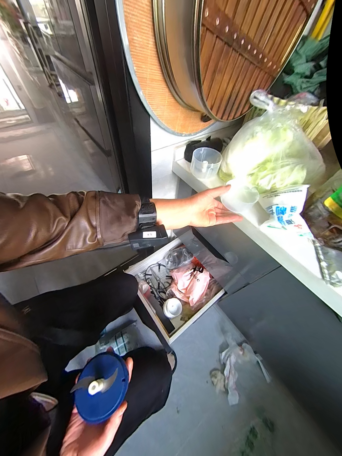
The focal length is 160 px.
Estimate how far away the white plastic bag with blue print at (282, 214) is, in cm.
38.3
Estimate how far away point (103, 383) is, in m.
0.249
